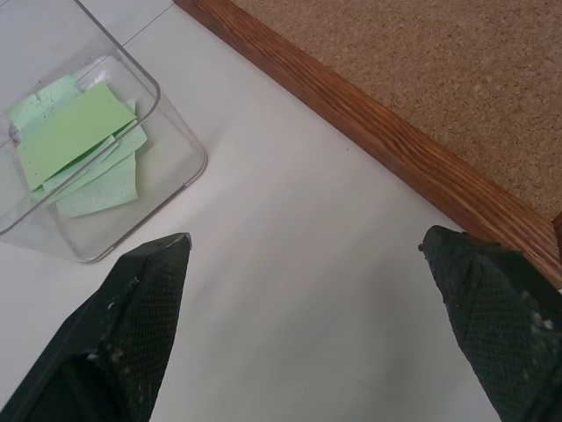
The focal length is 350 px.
**How far is the spot at 240,207 from where the picture was taken?
Options: 14in | 4in | 7in | 2in**
7in

**Report the depth value at the spot at 60,165.
Options: 6in | 4in | 8in**
8in

**Is the spot at 484,248 at less than 2in from the camera?
Options: Yes | No**
No

**Estimate the true distance between the spot at 60,165 and the spot at 240,207.
Options: 7in | 5in**
5in

**distance camera the spot at 303,172
Options: 5in | 3in | 2in | 7in**
7in

**Pick the farther one: the spot at 534,134 or the spot at 43,139.
Options: the spot at 43,139 | the spot at 534,134**
the spot at 43,139

**Compute the depth of the spot at 352,40 in camera coordinates.
Options: 5in | 8in**
8in

**Please estimate how far the spot at 303,172 lies from the spot at 484,248.
Options: 5in | 1in | 3in**
5in

